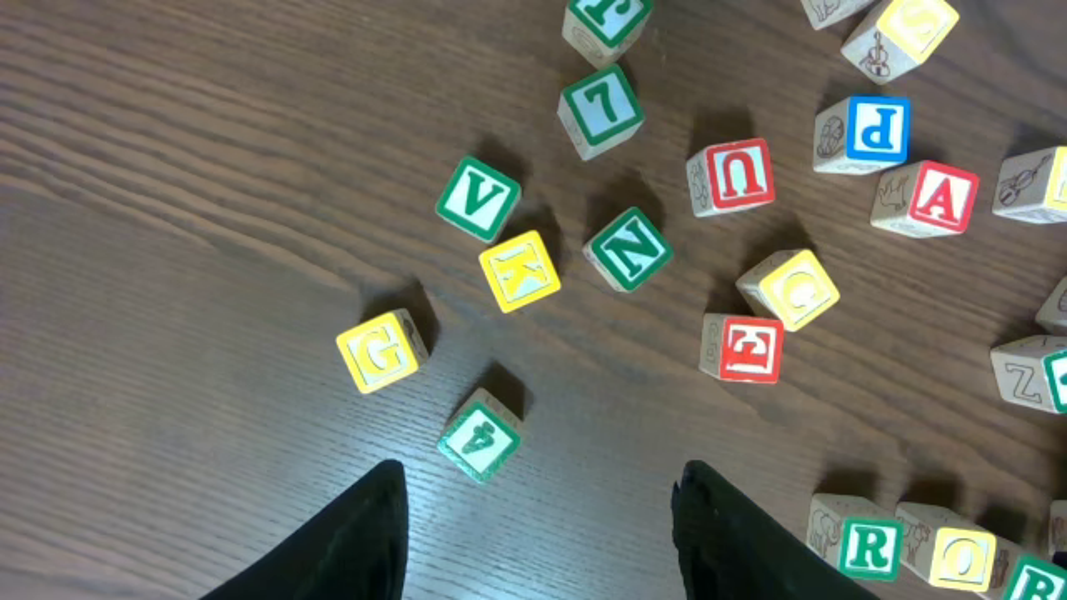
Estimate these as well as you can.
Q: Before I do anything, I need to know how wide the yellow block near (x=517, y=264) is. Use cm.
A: 2.9
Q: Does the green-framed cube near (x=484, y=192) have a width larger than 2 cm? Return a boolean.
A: True
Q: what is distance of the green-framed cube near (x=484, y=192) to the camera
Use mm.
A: 248
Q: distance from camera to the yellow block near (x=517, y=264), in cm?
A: 25.0
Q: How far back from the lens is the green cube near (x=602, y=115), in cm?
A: 24.9
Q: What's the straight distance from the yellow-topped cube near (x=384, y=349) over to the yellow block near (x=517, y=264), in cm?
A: 7.3
